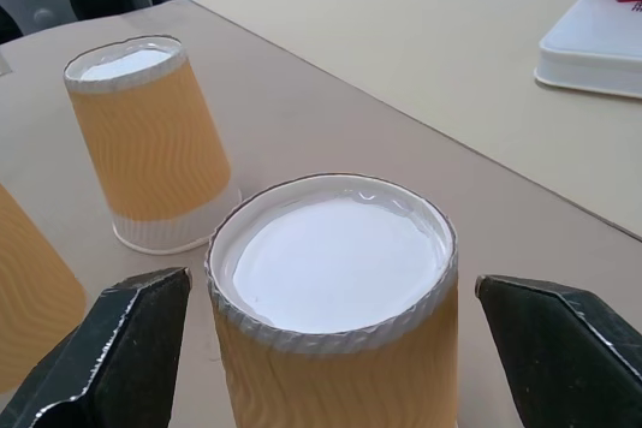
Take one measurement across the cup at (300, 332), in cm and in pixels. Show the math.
Physical size ≈ 4.8 cm
Endpoints: (217, 332), (456, 332)
Size in the image = 456 − 217 = 239 px
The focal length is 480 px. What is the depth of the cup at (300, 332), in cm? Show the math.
Depth = focal length × physical size ÷ size in the image = 480 × 4.8 ÷ 239 = 9.6 cm
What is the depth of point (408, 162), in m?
0.276
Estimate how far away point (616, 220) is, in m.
0.218
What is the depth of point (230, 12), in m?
0.573
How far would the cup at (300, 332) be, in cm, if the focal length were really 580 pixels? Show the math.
Depth = focal length × physical size ÷ size in the image = 580 × 4.8 ÷ 239 = 11.6 cm
